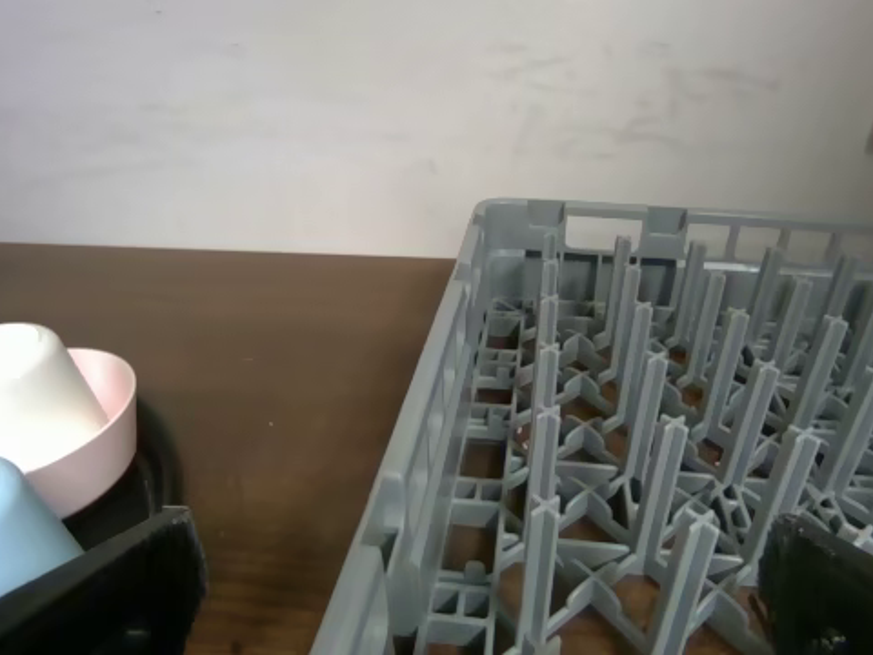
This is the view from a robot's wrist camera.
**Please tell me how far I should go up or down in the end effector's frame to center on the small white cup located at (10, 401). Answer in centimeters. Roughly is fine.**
Down by 8 cm.

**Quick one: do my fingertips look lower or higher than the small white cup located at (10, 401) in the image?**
Lower.

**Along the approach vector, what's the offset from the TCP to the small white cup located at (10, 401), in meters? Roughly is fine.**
Approx. 0.16 m.

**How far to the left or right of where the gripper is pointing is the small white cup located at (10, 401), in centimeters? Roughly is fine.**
Left by 22 cm.

